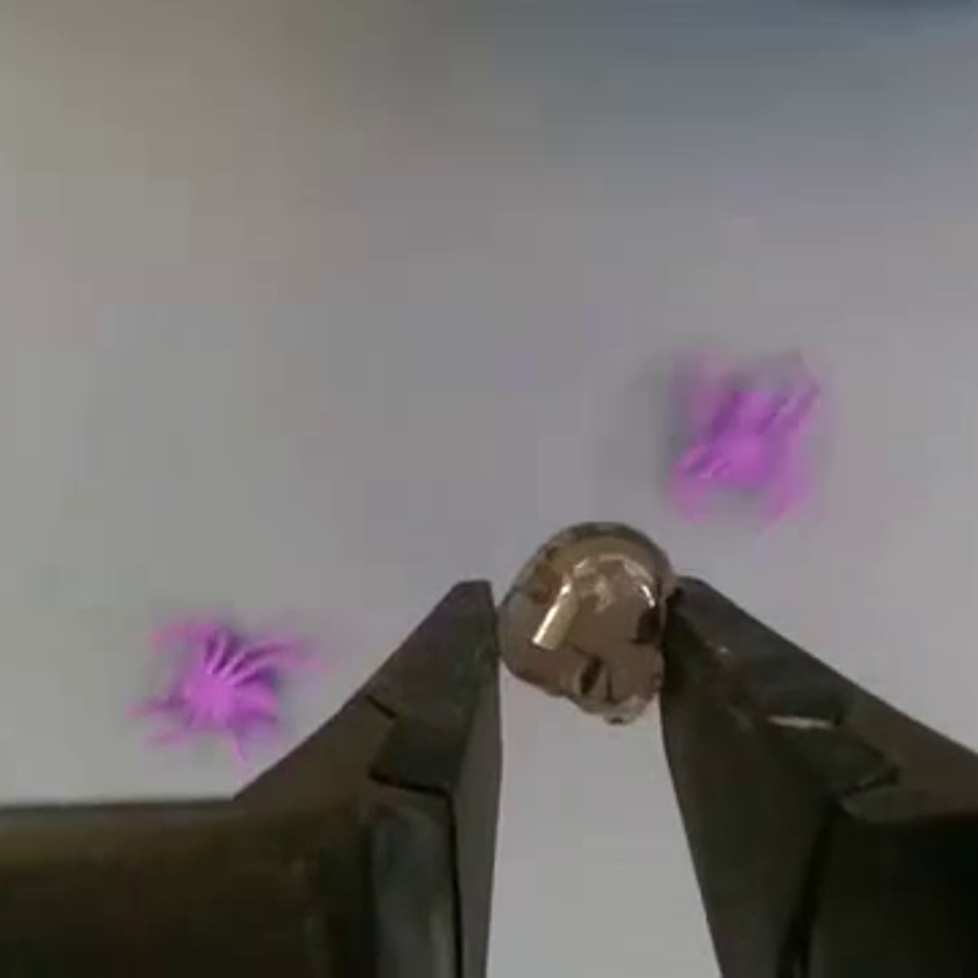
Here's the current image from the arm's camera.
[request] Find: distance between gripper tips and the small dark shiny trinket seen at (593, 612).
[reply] approximately 0.4 inches
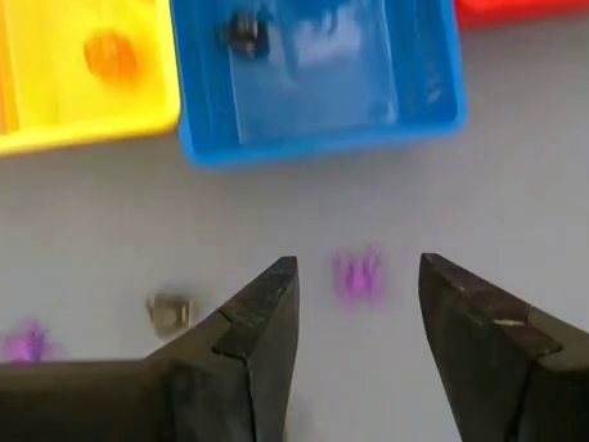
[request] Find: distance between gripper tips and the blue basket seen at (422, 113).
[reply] approximately 4.4 inches
